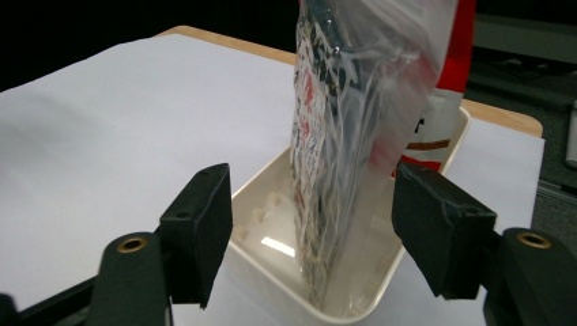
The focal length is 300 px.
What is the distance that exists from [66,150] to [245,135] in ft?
0.806

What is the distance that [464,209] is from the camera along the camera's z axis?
6.9cm

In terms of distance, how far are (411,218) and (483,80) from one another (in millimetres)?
1992

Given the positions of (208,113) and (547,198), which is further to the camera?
(547,198)

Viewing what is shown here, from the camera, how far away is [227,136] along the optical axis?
0.405 meters

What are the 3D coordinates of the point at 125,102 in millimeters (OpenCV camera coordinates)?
(-262, -98, 475)

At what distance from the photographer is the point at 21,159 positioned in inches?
15.37

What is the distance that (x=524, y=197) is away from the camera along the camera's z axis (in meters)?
0.318

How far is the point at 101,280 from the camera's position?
54 millimetres

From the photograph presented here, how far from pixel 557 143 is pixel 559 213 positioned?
44.5 cm

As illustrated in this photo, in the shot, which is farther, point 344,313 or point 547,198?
point 547,198

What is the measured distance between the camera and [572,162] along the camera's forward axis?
3.943 ft

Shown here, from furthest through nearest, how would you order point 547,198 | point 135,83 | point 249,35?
point 249,35 → point 547,198 → point 135,83

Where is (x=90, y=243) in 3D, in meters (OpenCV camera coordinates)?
(-0.199, 0.082, 0.296)

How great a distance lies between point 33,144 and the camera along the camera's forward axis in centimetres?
41.0

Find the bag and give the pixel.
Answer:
(354, 102)

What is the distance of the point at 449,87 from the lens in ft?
0.648
